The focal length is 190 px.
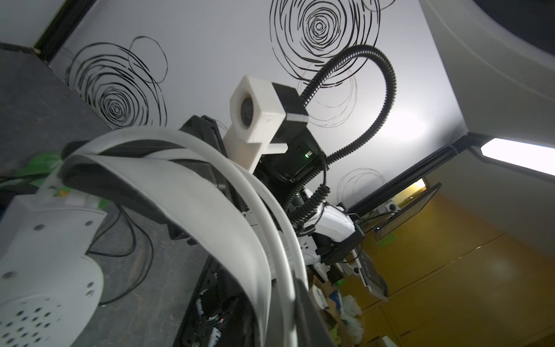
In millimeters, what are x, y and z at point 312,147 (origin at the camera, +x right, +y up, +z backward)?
(42, 31, -223)

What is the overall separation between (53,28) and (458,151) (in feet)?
4.269

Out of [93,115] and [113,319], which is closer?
[113,319]

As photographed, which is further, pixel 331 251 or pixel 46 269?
pixel 331 251

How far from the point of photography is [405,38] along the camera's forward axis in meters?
0.585

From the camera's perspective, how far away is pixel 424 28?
1.896ft

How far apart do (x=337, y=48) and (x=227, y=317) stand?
0.695 m

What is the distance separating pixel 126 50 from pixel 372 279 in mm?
1065

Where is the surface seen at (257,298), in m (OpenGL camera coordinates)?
(-0.007, -0.048, -0.082)

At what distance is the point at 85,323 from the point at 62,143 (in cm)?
48.7

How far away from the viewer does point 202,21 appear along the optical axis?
565 millimetres

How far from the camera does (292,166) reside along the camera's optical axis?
23.3 centimetres

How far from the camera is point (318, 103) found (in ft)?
2.108

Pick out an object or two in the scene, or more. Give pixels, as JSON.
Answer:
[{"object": "headband", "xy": [195, 204]}]

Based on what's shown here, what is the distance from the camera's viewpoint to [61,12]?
0.525 metres

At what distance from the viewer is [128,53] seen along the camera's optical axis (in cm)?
58.7

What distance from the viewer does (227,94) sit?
0.630m

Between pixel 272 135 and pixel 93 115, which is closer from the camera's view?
pixel 272 135
